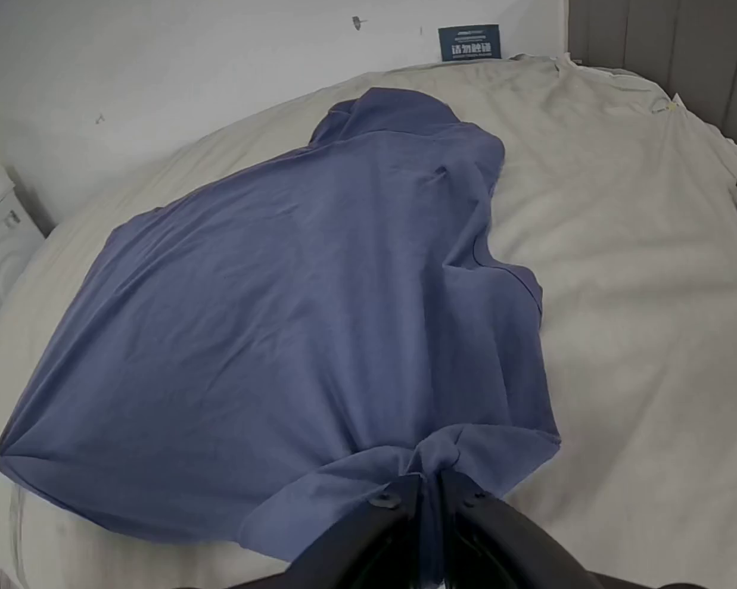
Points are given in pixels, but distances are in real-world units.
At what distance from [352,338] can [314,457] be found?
7.4 centimetres

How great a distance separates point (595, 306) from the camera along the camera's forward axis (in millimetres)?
185

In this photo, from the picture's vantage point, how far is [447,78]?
2.066ft

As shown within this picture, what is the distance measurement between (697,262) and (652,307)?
0.07 m

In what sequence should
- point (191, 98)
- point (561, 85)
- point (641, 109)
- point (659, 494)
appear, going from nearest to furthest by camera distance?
point (659, 494)
point (641, 109)
point (561, 85)
point (191, 98)

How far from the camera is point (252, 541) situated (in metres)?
0.15

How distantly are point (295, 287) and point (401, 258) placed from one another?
3.36 inches

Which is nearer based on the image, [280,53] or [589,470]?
[589,470]

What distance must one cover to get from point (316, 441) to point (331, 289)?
0.10 meters

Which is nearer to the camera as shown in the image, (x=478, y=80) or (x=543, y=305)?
(x=543, y=305)

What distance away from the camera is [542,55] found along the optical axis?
774mm

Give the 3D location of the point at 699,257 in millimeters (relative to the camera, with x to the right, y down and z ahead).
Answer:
(257, -39, 178)

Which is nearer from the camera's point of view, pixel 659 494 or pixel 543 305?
pixel 659 494

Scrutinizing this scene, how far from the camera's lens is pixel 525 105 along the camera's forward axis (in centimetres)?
41.9

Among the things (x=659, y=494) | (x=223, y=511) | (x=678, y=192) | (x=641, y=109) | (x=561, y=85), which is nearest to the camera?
(x=659, y=494)

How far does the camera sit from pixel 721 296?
0.15 meters

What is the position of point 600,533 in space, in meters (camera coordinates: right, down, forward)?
(0.106, 0.114, 0.106)

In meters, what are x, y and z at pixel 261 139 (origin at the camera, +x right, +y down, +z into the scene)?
(-0.221, -0.308, 0.622)

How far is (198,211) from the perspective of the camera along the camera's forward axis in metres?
0.39

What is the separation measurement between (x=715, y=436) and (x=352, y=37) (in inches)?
43.81

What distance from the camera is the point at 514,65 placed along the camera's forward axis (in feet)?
2.10

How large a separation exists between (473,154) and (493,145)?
0.04 m

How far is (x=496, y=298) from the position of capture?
0.621ft
